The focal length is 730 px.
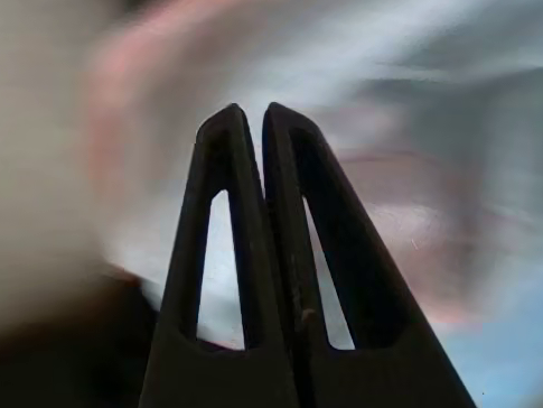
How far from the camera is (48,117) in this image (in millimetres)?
573

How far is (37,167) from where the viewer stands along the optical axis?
1.971 ft

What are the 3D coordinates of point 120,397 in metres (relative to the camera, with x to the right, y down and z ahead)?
(-0.127, 0.159, 0.595)

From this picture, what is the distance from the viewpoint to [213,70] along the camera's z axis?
0.262m

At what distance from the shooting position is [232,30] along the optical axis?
260mm

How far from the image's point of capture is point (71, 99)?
0.570m

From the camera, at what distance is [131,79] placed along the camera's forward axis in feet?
0.914

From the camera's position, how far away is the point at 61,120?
579mm

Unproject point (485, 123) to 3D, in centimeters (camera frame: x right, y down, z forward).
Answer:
(11.8, -4.6, 41.8)

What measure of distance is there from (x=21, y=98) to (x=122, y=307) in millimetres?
234

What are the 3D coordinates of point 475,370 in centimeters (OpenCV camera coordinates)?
(29.5, 24.4, 112.0)

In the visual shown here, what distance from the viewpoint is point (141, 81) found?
0.909 feet

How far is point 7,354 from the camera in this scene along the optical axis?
0.710 m
